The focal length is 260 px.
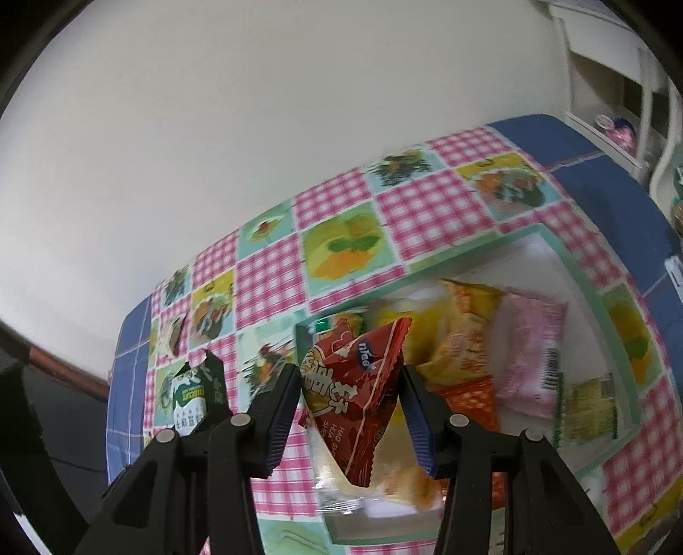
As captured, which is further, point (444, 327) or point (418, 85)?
point (418, 85)

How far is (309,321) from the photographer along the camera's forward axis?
0.281 m

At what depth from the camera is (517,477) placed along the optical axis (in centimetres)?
5.0

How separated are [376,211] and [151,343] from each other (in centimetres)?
53.3

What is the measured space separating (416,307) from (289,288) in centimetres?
17.1

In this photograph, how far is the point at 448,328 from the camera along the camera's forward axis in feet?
0.666

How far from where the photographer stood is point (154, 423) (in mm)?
352

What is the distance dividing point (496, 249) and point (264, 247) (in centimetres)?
33.4

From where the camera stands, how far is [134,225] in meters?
0.403

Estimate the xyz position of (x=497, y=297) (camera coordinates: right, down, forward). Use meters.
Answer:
(0.135, -0.003, 0.209)

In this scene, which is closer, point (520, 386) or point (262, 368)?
point (520, 386)

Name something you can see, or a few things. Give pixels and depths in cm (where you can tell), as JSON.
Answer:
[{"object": "red snack bag", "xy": [354, 384], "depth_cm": 10.7}, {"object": "biscuit pack", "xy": [190, 395], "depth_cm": 14.7}, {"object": "clear storage box", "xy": [572, 261]}]

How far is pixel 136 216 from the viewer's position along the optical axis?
38.9cm

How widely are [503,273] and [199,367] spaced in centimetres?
28.3

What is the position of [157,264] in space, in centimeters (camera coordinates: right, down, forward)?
(-44.1, -8.6, 49.3)

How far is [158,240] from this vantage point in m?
0.444

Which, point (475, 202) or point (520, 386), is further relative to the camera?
point (475, 202)

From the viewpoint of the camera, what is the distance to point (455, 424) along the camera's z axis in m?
0.071
